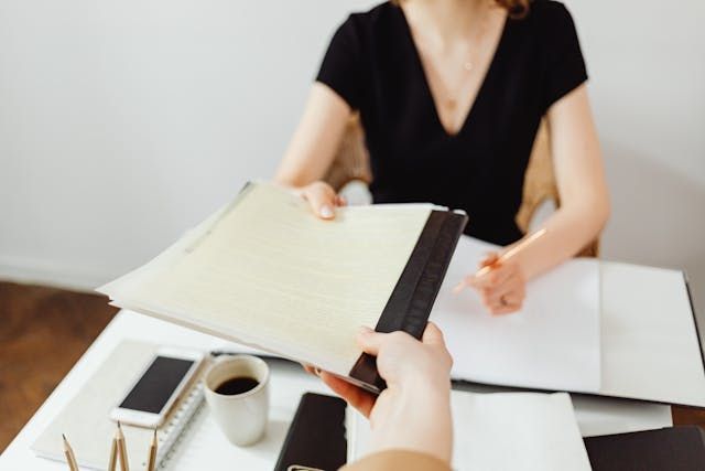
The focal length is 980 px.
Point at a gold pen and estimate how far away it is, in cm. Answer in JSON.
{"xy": [502, 257], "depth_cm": 114.4}
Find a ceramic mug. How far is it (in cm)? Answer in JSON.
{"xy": [242, 405], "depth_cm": 94.1}
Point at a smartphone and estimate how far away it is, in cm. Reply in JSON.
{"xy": [158, 387], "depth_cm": 102.1}
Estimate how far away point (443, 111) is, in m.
1.386
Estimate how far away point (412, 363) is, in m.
0.814
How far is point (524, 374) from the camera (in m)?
1.012
